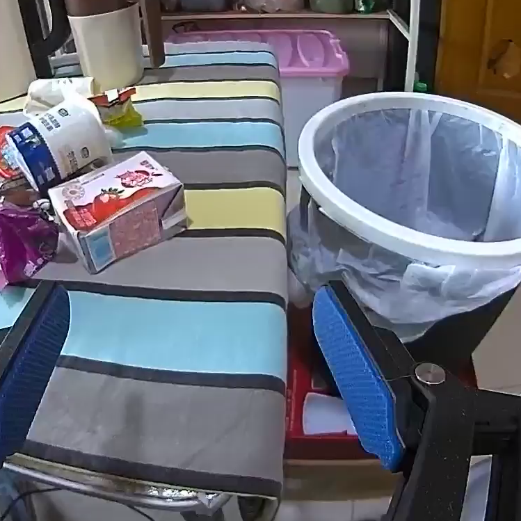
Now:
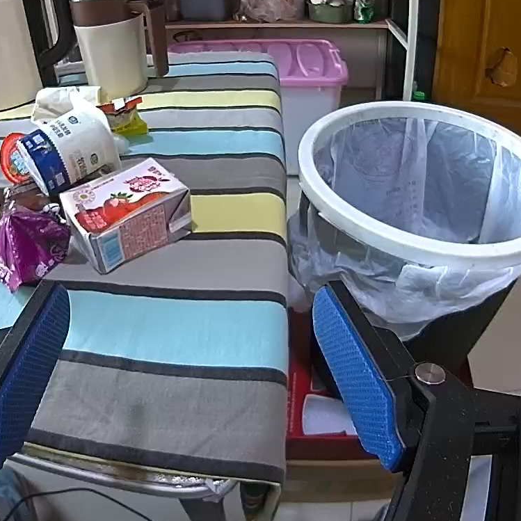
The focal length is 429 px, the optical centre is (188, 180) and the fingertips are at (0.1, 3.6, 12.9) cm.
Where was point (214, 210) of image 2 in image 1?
[210, 205]
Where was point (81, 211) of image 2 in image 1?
[69, 208]
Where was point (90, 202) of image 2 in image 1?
[79, 198]
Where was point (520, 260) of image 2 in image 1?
out of view
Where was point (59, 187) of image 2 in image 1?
[49, 182]
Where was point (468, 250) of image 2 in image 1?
[476, 249]
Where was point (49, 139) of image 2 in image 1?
[38, 132]
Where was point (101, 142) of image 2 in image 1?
[92, 135]
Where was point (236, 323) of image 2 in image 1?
[230, 326]
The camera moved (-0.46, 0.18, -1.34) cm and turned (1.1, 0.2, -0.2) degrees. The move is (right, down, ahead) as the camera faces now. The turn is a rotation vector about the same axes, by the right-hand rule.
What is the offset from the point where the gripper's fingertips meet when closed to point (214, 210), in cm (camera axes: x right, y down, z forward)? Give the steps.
In image 1: (210, 205)
Lens distortion: small
With the camera's turn undone = (210, 205) rotated by (-1.1, -0.2, 0.2) degrees = (208, 213)
Shift in x = 208 - 214 = -6 px, too small to triangulate
Depth ~ 30.5 cm
Right of the camera = (x - centre x) * depth / focal length = (214 - 188) * 30.5 / 429 = 1.8 cm
Down from the camera = (y - centre y) * depth / focal length = (210 - 180) * 30.5 / 429 = 2.1 cm
From the fingertips = (right, down, depth) - fingertips = (1.8, 2.1, 30.5) - (0.1, 3.6, 12.9) = (1.7, -1.5, 17.6) cm
Between the fingers? no
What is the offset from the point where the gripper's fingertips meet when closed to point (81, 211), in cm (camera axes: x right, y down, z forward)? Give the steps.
In image 1: (69, 208)
Lens distortion: small
With the camera's turn undone = (69, 208) rotated by (-1.1, -0.2, 0.2) degrees = (67, 216)
Shift in x = 67 - 81 = -14 px
Pixels from centre = 67 - 188 = -121 px
Depth = (focal length * move right - pixels from centre * move ahead) / shift = (429 * (-0.46) - (-121) * (-1.34)) / (-14) = (-197.34 - 162.14) / (-14) = -359.48 / (-14) = 25.7 cm
Right of the camera ~ -6.6 cm
Down from the camera ~ 1.9 cm
From the fingertips = (right, down, depth) - fingertips = (-6.6, 1.9, 25.7) - (0.1, 3.6, 12.9) = (-6.7, -1.7, 12.8) cm
Between the fingers? no
